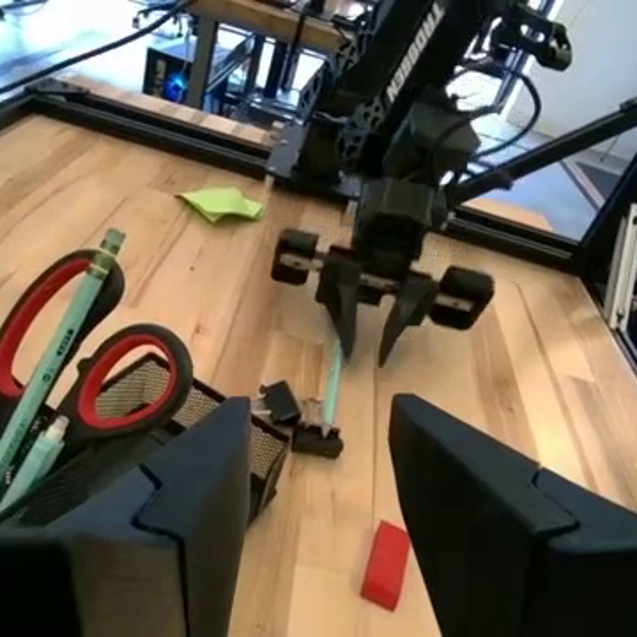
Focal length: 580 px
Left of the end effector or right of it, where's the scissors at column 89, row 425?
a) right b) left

b) left

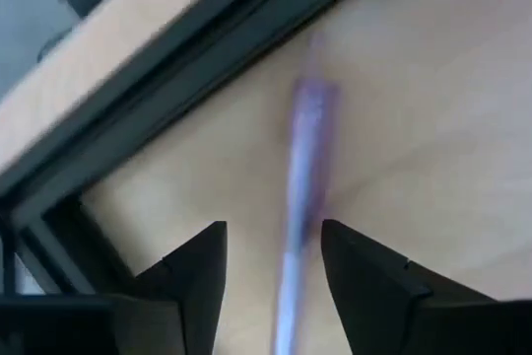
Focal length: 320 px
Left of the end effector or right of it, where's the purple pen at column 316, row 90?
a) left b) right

b) right

